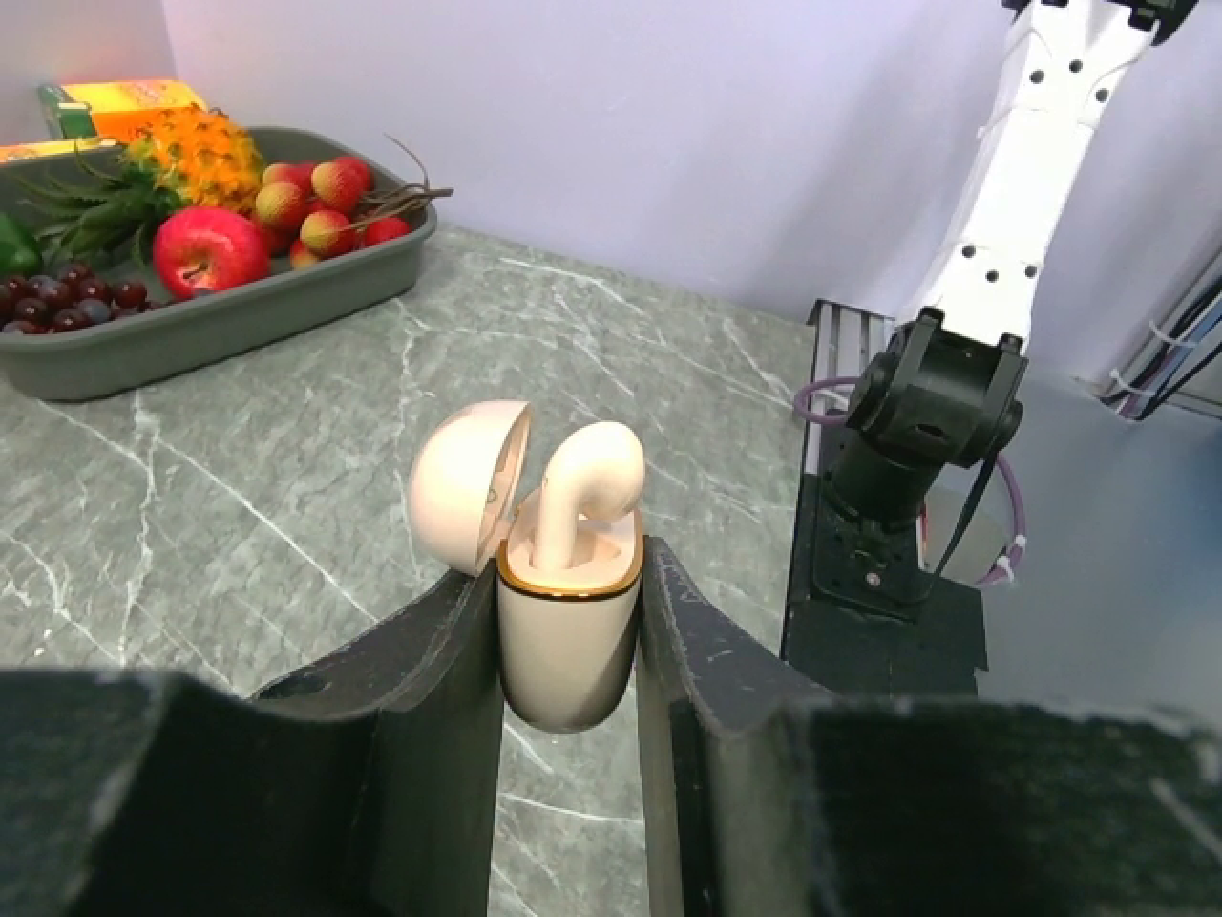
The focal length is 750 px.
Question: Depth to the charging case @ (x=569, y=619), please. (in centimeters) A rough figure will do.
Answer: Close to 11 centimeters.

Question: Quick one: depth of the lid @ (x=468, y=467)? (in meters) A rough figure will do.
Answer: It's 0.11 meters away.

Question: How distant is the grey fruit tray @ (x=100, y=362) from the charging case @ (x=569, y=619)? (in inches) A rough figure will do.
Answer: roughly 19 inches

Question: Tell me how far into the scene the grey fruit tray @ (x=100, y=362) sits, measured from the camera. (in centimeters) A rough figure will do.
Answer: Roughly 46 centimeters.

